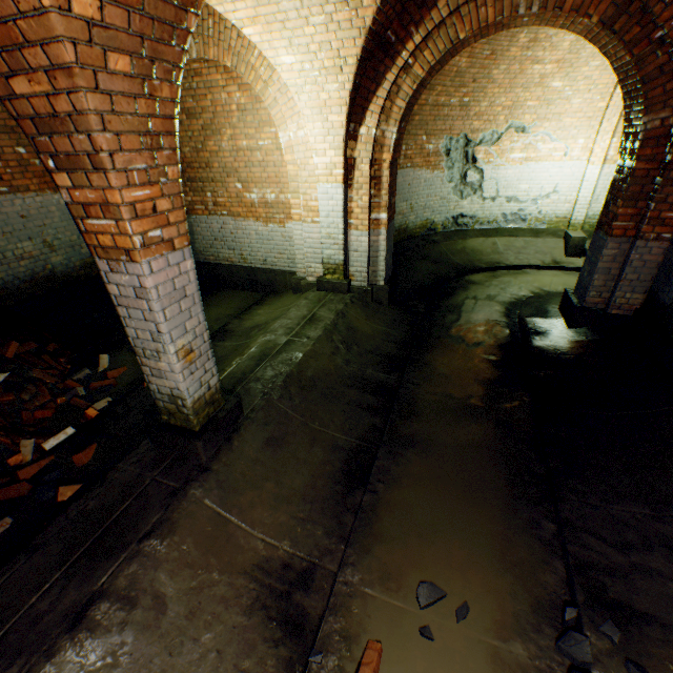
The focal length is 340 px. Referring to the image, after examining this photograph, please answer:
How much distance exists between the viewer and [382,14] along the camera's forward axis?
3.94 m

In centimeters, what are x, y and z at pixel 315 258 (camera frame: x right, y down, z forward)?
(-39, -149, 638)

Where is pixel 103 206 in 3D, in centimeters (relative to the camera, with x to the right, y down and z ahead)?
(-144, -81, 209)

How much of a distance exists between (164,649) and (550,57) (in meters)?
10.7

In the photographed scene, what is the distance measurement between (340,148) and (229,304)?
3802mm

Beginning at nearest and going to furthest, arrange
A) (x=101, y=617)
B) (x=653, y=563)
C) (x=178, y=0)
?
1. (x=178, y=0)
2. (x=101, y=617)
3. (x=653, y=563)

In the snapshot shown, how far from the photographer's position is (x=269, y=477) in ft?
10.3

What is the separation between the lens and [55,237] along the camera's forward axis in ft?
20.1

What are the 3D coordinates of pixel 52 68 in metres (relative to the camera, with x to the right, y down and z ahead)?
(-1.39, -1.31, 1.64)

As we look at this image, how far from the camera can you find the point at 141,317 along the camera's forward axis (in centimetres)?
253

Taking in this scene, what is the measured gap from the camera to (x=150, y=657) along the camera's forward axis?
6.70 ft

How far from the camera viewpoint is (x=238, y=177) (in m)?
6.62

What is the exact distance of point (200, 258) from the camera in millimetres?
7934

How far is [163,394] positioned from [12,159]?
5.49 meters

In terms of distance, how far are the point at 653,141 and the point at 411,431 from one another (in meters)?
4.64

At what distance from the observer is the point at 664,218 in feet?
14.3

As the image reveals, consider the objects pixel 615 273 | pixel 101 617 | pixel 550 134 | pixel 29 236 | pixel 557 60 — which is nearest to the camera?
pixel 101 617

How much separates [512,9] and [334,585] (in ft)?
20.9

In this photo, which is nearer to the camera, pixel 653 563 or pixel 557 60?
pixel 653 563

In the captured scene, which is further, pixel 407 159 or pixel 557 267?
pixel 557 267

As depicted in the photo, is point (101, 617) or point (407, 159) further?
point (407, 159)

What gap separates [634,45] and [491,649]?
20.0 ft

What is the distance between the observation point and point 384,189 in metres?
5.52
